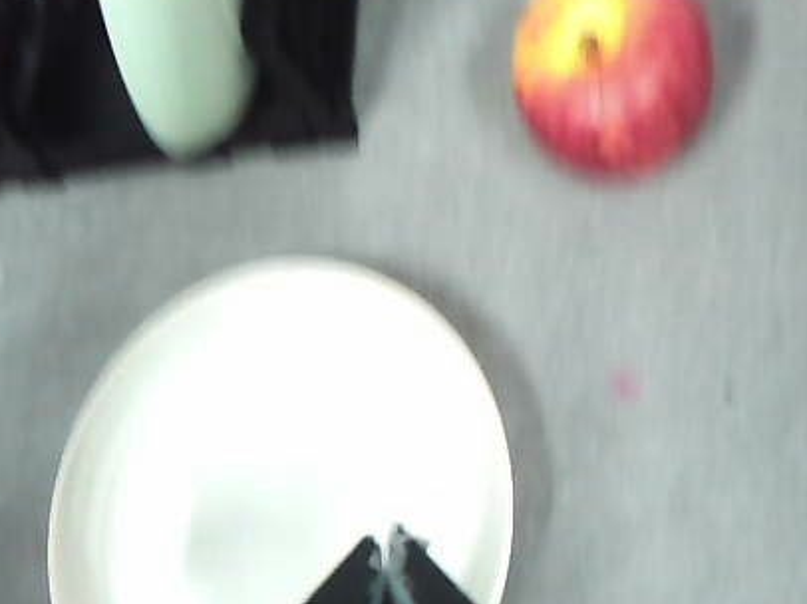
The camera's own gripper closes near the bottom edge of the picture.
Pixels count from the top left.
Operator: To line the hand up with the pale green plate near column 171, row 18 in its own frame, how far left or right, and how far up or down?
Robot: Go 7.5 cm to the left and 7.7 cm up.
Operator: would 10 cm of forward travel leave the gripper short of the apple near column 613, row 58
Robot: yes
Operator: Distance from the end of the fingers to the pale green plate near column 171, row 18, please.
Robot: The gap is 24.1 cm.
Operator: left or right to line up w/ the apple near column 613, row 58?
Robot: Right for the apple near column 613, row 58.
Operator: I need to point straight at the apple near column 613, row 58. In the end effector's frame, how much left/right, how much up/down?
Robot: To center the apple near column 613, row 58 on the tool axis, the gripper moves 7.3 cm to the right and 6.4 cm up.
